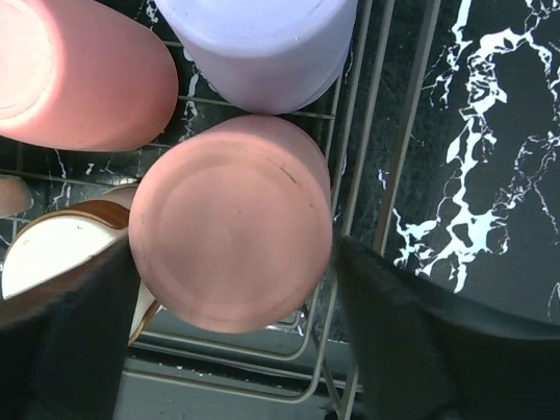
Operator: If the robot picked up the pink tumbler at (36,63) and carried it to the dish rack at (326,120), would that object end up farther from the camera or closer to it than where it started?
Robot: Farther.
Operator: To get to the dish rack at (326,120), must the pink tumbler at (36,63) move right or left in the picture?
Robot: Right.
